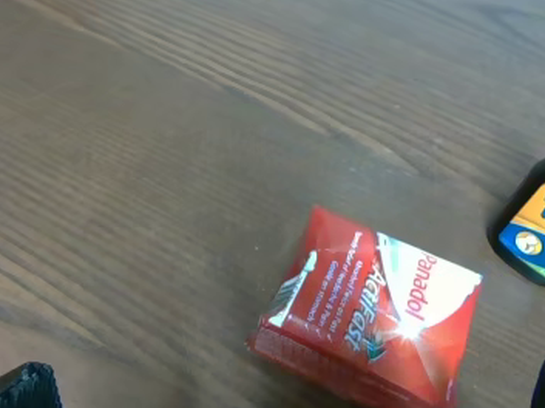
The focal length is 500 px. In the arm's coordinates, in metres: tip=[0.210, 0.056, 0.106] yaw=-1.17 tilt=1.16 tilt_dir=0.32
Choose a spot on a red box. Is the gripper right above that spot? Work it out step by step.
Red box: pixel (365, 323)
Where the gripper would land: below the picture
Error right in the picture ≈ 0.050 m
Error up in the picture ≈ 0.060 m
Picture right, in the arm's axes = (cos(yaw), sin(yaw)) = (cos(-1.17), sin(-1.17)) = (0.390, -0.921)
Picture up, in the arm's axes = (-sin(yaw), cos(yaw)) = (0.921, 0.390)
Move = error right · picture right + error up · picture up = 0.050 · (0.390, -0.921) + 0.060 · (0.921, 0.390) = (0.075, -0.023) m
Target = tip + move = (0.210, 0.056) + (0.075, -0.023) = (0.285, 0.033) m
Distance to move = √(0.075² + (-0.023)²) = 0.078 m
Lined up (within 0.02 m)? 0.078 ≥ 0.02, so no
